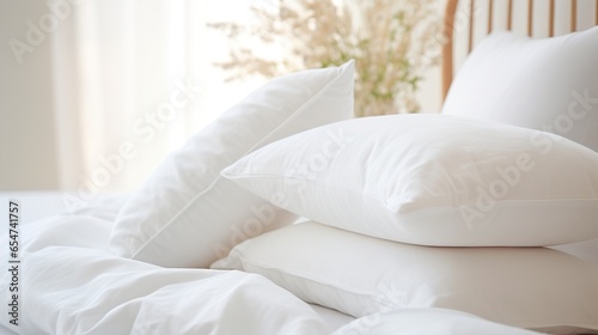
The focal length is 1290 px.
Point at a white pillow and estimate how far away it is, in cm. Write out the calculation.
Pixel: (211, 200)
Edges: (132, 257), (352, 61)
Span in pixels = √((352 - 132)² + (257 - 61)²) = 295 px
True span ≈ 56.0 cm
Distance = focal length × true span / span in pixels = 1290 × 56.0 / 295 = 244.9 cm
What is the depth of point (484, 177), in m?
1.994
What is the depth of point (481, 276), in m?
2.010
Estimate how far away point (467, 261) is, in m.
2.026
